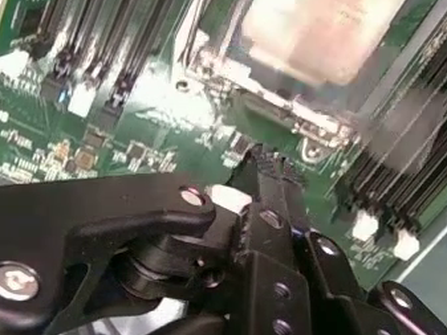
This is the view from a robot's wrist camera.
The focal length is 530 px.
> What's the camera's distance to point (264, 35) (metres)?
0.175 metres.
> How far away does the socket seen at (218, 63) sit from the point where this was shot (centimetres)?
18.3 centimetres.
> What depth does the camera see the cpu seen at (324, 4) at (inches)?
6.7 inches.
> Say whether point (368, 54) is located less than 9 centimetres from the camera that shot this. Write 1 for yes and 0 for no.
0
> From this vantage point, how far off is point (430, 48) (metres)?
0.184 metres.
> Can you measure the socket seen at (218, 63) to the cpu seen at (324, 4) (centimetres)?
3.9 centimetres.
